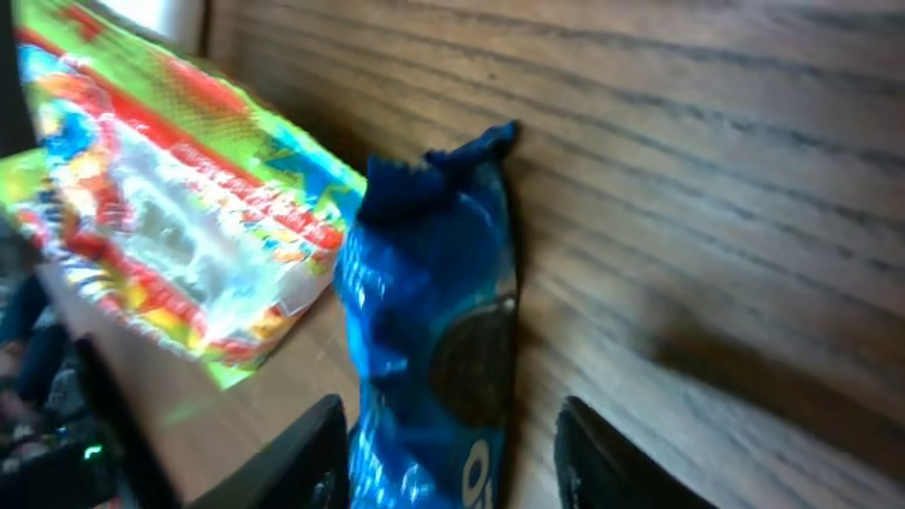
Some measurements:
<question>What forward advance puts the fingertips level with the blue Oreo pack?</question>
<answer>The along-axis distance from the fingertips to the blue Oreo pack works out to 2.2 cm.</answer>
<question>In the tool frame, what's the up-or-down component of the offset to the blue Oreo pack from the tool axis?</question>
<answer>The up/down move of the end effector in its own frame that lines it up with the blue Oreo pack is 2.4 cm up.</answer>
